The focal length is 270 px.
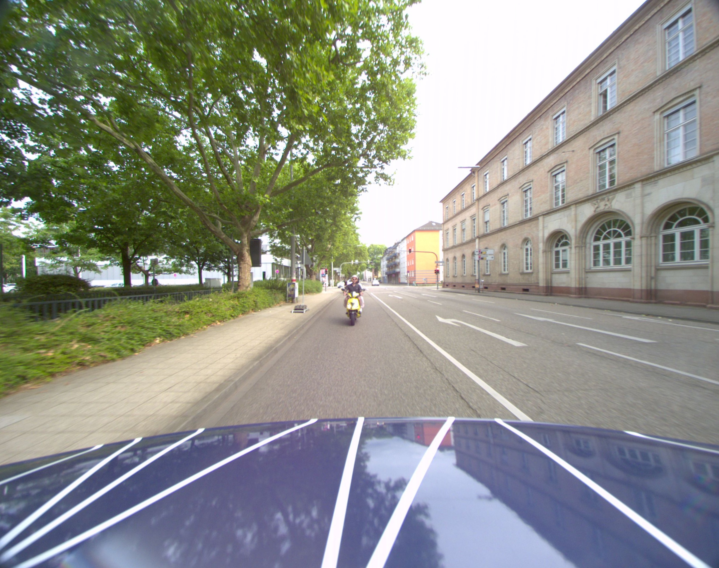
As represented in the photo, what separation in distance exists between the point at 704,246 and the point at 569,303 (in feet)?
17.6

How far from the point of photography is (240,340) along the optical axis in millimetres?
6999

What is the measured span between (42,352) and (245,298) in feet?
23.6

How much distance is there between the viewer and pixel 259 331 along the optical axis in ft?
26.7

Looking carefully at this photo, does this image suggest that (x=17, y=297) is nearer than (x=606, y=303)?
Yes

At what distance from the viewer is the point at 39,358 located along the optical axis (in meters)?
4.02

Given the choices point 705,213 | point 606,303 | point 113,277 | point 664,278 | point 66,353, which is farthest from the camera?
point 113,277

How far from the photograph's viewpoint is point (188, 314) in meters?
7.49

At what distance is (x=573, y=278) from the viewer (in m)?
16.4

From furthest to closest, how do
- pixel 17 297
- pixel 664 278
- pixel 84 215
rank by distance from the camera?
1. pixel 84 215
2. pixel 664 278
3. pixel 17 297

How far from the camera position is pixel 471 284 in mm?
31625

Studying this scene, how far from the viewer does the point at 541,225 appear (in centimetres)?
1909

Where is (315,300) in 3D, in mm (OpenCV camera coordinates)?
(-3337, 1266, 20189)

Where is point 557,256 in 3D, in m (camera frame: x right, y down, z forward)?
(13.85, -1.90, 18.56)

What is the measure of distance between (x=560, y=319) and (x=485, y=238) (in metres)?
20.0

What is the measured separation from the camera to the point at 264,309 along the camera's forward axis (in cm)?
1224

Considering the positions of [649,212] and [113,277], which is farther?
[113,277]

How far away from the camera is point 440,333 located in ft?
25.5

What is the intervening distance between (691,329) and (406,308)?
32.4 ft

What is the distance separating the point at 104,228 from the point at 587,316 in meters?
25.1

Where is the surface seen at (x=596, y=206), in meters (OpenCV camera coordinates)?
(13.26, -4.34, 14.82)

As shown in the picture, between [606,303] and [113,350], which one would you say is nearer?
[113,350]

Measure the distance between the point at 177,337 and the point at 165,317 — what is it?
119cm
